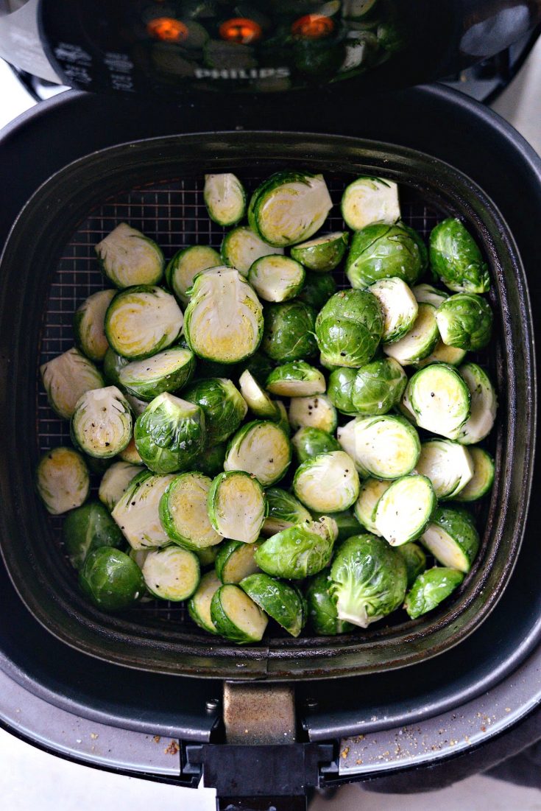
Depth to the whole brussels sprout at (349, 328), please. Roughly is fine. 42cm
How far back from the lens is the brussels sprout at (224, 316)? Roughly is fine. 42cm
Check: the point at (391, 527) nearer than 68cm to camera? yep
The point at (359, 492) is how far from the camera? Roughly is fine. 44cm
